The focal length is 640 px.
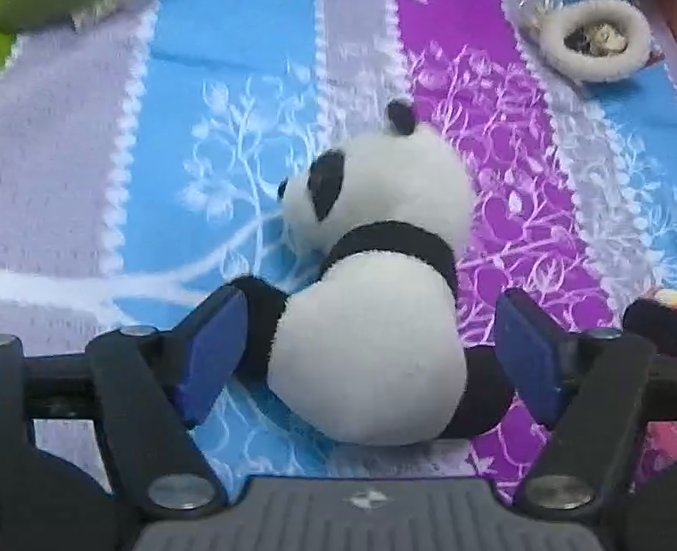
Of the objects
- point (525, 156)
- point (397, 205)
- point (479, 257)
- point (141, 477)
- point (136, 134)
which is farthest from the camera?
point (525, 156)

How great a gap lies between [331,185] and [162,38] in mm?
117

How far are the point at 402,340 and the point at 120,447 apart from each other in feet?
0.304

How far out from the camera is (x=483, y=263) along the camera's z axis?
0.257 metres

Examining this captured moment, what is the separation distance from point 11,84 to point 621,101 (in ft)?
1.022

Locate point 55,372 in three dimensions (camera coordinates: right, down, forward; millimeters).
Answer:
(-45, 17, 94)

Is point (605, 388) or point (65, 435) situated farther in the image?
point (65, 435)

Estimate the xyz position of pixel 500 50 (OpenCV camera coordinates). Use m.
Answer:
(0.088, -0.121, 0.324)

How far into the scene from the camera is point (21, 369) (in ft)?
0.290

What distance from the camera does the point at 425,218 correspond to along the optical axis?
19.4 cm

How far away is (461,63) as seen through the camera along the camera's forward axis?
0.994 ft

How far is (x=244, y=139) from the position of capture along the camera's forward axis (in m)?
0.249

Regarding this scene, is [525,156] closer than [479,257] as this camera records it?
No

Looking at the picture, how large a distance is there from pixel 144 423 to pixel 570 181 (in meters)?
0.256

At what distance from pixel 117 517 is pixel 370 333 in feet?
0.334

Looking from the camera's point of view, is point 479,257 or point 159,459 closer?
point 159,459

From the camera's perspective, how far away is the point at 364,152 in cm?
20.1

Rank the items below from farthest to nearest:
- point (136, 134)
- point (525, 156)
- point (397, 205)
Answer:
point (525, 156) → point (136, 134) → point (397, 205)

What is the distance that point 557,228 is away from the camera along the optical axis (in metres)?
0.272

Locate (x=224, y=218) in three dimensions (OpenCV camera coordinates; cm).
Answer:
(-4.2, -2.0, 23.1)

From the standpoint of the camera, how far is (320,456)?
0.199 metres

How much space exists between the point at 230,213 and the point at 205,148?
3.0 centimetres

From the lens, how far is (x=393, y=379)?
6.21 inches
